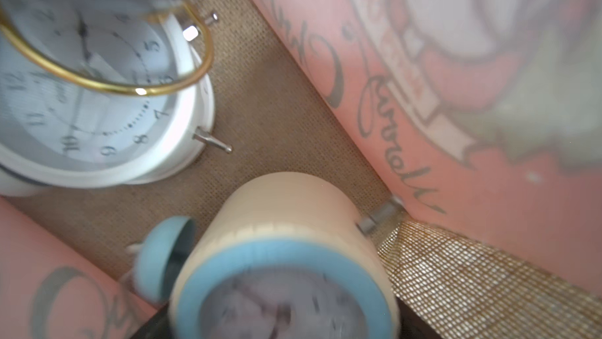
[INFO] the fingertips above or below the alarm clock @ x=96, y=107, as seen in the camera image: below
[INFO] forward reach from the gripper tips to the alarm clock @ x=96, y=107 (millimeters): 24
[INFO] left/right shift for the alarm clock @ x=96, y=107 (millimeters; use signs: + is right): -74
